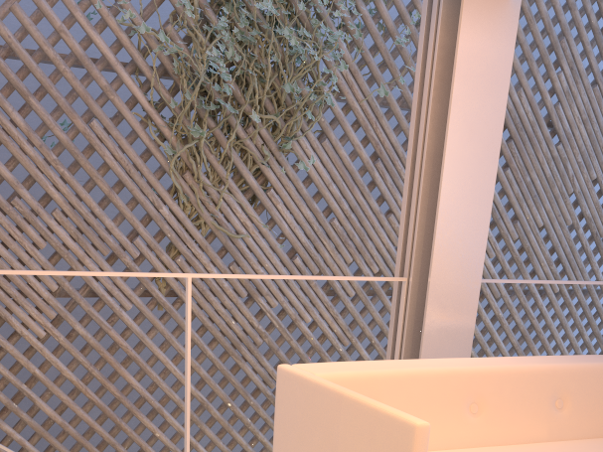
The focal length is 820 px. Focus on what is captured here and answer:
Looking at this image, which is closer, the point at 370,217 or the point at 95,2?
the point at 95,2

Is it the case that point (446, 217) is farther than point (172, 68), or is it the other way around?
point (172, 68)

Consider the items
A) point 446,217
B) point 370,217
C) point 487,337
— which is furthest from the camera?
point 487,337

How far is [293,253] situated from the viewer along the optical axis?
12.4ft

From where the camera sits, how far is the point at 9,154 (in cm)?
452

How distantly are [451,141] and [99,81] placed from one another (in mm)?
1608

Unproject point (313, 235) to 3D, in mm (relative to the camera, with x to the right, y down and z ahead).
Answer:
(51, 45, 3747)

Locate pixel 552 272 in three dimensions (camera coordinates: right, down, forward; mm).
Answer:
(1307, 243, 4560)

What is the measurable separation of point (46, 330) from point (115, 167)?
639 millimetres

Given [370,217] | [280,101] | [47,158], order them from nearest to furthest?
[47,158] → [280,101] → [370,217]

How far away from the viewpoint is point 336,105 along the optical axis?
12.4 feet

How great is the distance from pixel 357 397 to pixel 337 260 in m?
2.49

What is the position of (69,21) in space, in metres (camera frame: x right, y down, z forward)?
(-0.80, -0.65, 3.26)

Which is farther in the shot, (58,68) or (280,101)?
(280,101)

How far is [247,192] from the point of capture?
3.65m

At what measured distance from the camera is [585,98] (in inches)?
179

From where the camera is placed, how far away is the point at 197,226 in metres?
3.52

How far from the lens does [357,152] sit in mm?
3872

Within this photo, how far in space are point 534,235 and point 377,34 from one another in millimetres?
1303

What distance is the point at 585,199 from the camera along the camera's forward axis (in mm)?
4636

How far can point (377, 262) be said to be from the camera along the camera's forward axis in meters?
3.95

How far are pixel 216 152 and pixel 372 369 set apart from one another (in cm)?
205

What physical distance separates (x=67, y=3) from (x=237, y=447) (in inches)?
110
